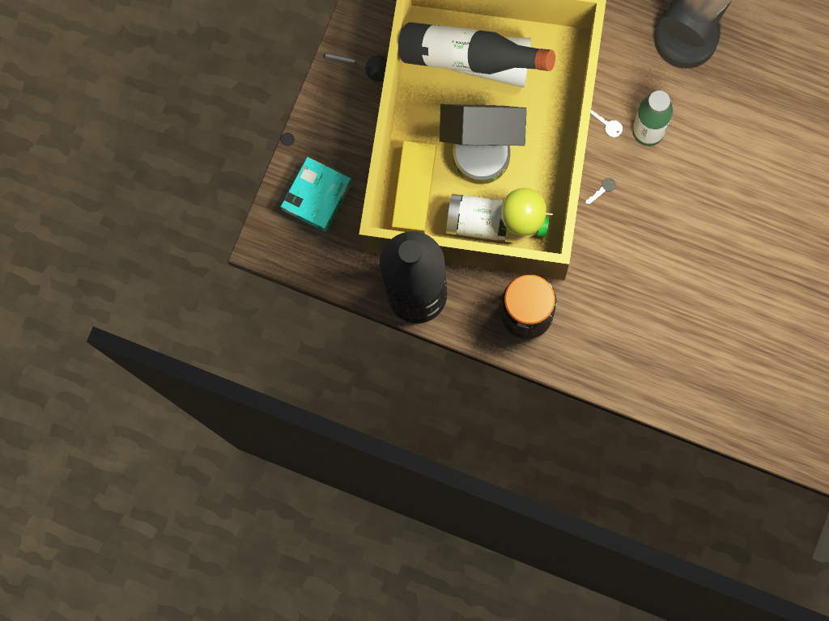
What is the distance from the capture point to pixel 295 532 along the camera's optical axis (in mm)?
3399

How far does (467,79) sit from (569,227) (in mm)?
315

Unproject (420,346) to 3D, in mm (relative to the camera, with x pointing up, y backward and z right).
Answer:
(-71, -3453, 12)

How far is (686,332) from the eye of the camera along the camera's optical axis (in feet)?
8.48

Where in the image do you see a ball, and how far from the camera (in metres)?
[376,68], 2.627 metres

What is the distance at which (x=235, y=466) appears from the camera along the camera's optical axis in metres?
3.42

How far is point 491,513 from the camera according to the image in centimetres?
222.9

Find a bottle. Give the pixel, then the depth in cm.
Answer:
(482, 219), 256.0 cm

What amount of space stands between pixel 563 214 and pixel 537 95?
0.19 m

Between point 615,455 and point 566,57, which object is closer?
point 566,57

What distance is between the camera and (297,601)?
3376 millimetres

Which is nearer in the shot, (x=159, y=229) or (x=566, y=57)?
(x=566, y=57)

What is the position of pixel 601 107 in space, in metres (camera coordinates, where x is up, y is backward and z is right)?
(0.305, -2.646, 0.281)

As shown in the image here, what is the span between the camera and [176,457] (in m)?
3.43

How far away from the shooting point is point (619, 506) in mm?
3387

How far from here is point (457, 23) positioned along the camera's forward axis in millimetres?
2673

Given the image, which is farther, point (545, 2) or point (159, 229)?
point (159, 229)

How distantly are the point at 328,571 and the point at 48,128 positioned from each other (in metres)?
1.05

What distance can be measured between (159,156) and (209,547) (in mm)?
786
